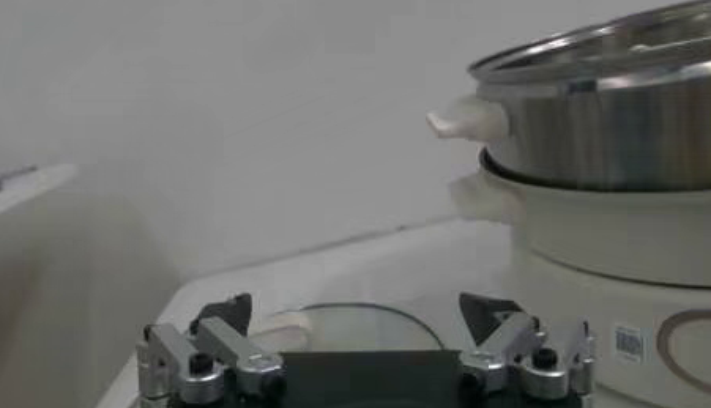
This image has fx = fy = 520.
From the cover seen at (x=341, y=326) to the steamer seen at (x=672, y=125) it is 34.5 centimetres.
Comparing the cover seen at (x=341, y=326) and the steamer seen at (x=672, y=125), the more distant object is the cover.
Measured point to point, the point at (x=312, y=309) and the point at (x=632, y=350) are 33.1 centimetres apart.
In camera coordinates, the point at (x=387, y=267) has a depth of 63.4 centimetres.
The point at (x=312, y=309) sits 57.0 centimetres from the camera.
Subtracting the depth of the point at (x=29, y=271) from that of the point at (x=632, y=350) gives -45.0 centimetres.
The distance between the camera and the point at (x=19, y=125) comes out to 70.1 centimetres.
